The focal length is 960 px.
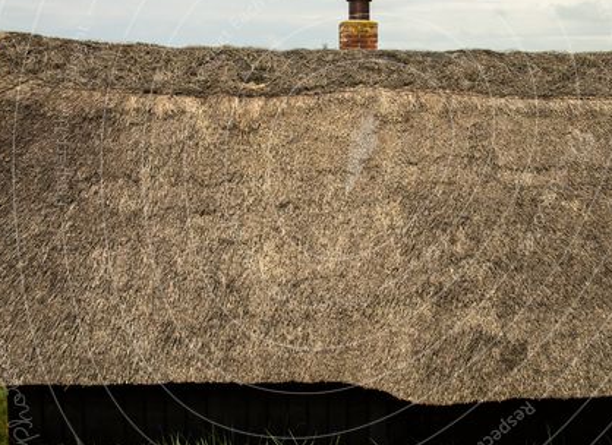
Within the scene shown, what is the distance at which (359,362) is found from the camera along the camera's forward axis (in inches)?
299

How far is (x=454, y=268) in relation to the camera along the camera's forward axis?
7965mm

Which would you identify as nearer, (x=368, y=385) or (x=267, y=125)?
(x=368, y=385)

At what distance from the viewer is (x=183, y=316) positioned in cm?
795

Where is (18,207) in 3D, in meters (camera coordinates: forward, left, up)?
(8.54, 2.49, 0.14)

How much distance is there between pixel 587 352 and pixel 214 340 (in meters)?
2.98

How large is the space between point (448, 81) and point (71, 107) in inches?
142

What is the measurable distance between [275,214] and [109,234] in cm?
143

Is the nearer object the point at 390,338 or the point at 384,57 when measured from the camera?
the point at 390,338

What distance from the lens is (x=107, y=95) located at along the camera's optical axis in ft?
30.2

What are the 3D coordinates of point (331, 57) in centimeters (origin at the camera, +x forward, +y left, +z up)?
(934, -25, 160)

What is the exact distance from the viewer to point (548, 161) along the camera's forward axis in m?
8.81

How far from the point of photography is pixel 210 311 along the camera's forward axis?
7964 mm

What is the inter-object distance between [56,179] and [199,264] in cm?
158

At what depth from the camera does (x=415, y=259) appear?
802 centimetres

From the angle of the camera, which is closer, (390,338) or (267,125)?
(390,338)

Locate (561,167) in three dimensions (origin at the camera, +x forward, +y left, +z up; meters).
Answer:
(8.79, -2.36, 0.51)

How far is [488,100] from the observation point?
928 centimetres

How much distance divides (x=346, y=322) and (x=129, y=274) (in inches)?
73.5

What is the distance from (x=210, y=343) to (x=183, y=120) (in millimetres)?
2280

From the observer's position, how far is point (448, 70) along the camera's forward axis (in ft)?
30.7
